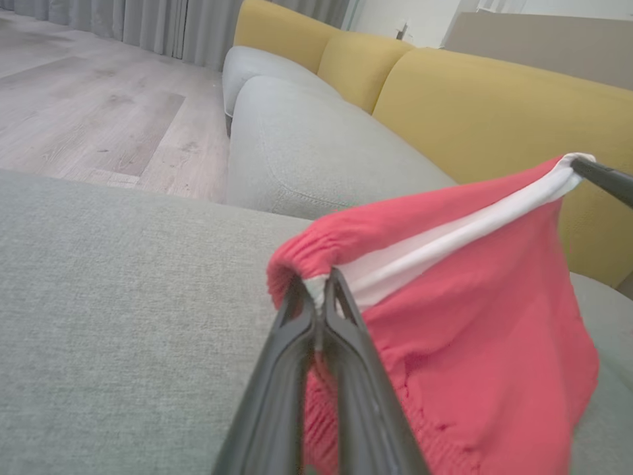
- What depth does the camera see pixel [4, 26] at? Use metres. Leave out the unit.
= 2.082
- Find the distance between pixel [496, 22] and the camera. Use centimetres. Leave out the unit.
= 132.9
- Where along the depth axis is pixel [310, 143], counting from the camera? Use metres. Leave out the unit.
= 0.654
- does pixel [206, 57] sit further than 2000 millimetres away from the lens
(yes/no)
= yes
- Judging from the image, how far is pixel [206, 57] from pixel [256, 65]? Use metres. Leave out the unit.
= 1.890
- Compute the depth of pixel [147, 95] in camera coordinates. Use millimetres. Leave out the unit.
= 1779
